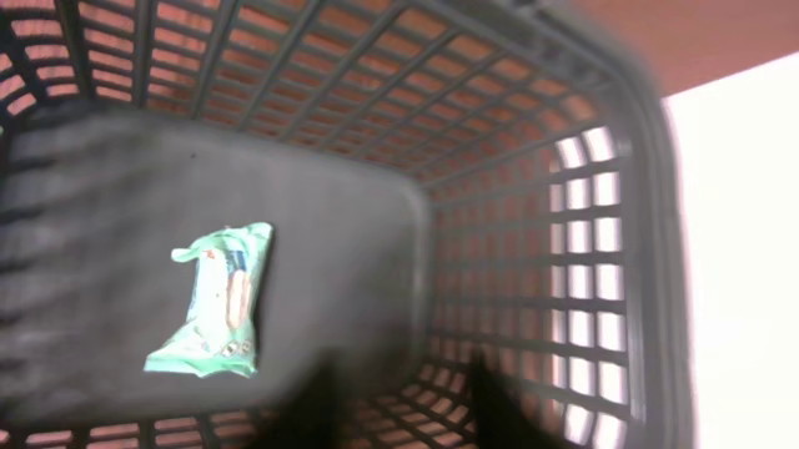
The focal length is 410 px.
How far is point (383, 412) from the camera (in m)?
0.368
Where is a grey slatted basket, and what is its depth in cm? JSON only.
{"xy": [476, 95], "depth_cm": 29.2}
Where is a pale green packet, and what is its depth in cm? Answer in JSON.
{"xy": [209, 348], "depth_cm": 29.9}
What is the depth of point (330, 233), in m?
0.407
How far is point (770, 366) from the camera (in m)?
0.414
